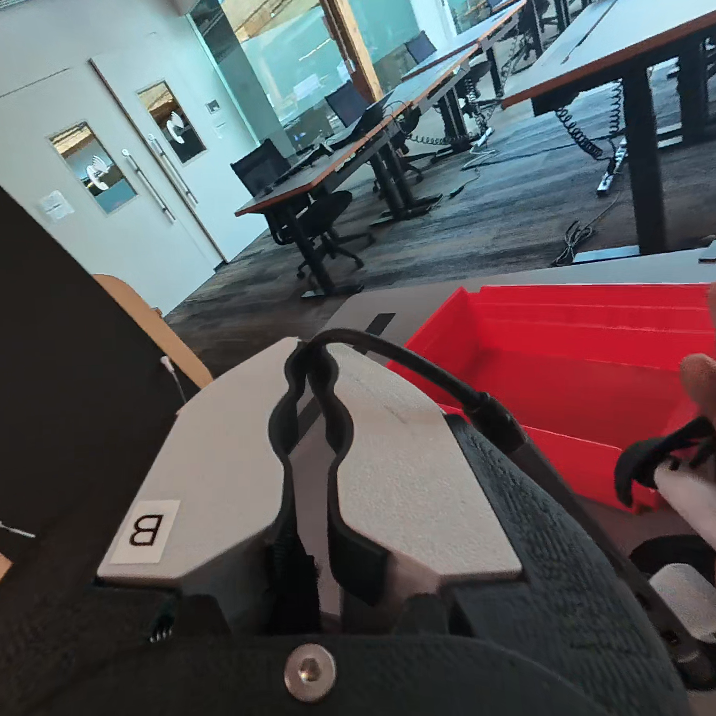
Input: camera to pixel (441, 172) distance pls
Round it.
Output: 4.1 m.
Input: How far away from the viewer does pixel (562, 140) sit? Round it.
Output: 3.3 m.
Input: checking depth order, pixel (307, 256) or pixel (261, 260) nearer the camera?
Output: Pixel (307, 256).
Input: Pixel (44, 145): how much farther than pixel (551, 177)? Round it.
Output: 1.0 m.
